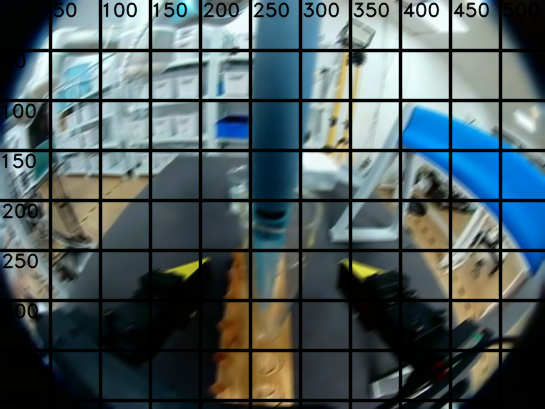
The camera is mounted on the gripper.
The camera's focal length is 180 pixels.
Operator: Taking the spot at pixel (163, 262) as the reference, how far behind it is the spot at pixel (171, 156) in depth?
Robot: 1.46 meters
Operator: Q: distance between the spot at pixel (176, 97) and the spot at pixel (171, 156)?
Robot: 0.67 meters
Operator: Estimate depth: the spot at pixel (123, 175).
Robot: 1.81 meters
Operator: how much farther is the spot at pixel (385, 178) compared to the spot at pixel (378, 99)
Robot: 0.57 meters
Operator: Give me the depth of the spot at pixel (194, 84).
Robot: 1.37 meters
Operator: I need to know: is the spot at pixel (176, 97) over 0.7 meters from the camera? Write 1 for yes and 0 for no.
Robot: 1
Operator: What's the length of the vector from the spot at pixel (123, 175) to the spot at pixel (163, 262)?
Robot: 2.52 meters
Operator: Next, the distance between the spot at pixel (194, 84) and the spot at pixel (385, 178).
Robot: 2.84 meters
